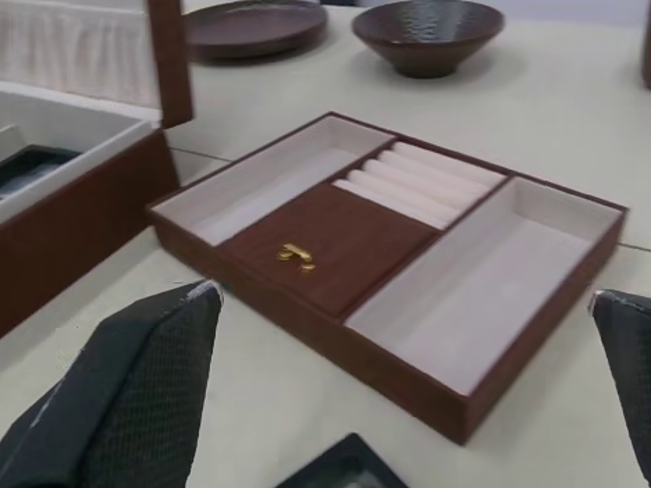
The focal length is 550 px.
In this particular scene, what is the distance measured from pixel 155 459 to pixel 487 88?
464 millimetres

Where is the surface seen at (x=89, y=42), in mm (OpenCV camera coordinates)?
(-152, -130, 365)

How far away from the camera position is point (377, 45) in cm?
47.6

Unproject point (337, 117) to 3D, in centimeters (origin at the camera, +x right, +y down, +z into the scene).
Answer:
(0.9, -9.0, 39.0)

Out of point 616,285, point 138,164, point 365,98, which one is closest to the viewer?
point 616,285

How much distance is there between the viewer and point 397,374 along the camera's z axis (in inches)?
8.46

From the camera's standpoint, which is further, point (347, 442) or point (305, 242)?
point (305, 242)

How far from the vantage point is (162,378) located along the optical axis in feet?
0.249

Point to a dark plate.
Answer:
(252, 27)

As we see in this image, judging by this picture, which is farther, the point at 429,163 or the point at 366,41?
the point at 366,41

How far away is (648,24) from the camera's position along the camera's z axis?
419 millimetres

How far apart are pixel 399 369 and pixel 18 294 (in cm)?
19.5

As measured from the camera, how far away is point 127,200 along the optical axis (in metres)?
0.324

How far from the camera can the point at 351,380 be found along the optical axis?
23.7 cm

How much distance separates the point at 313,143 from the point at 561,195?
0.172 metres

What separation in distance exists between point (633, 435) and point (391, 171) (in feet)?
0.838

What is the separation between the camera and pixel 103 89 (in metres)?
0.379

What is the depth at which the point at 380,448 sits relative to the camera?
8.19 inches
